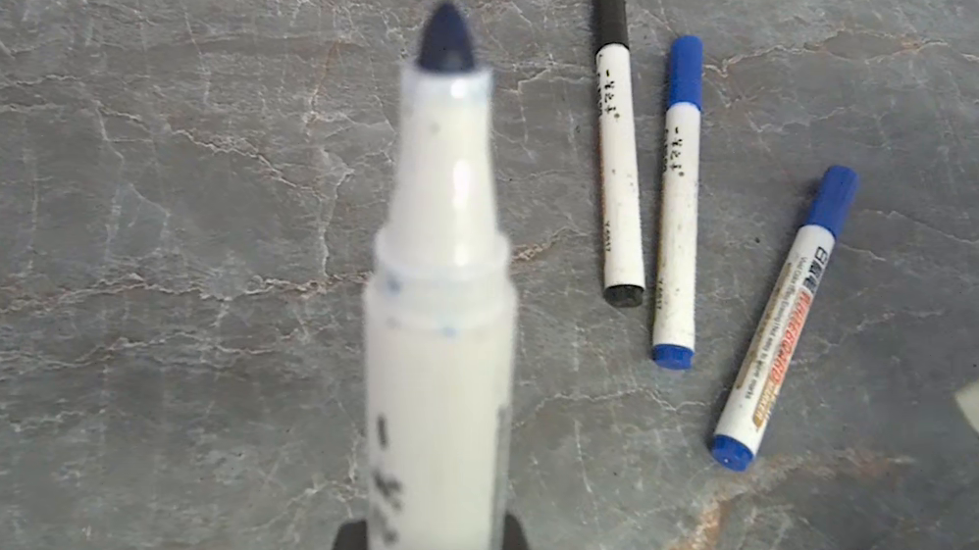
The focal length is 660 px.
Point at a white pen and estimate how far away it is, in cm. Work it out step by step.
Position in the image: (436, 299)
Endpoints: (367, 394), (510, 392)
Size in pixels = √((510 - 367)² + (394 - 392)²) = 143 px
True size ≈ 1.3 cm
Distance = focal length · true size / size in pixels = 660 · 1.3 / 143 = 6.0 cm
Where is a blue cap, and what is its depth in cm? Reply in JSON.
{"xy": [835, 197], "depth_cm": 28.4}
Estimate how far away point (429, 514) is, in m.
0.061
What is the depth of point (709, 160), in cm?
28.9
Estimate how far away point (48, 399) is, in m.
0.197
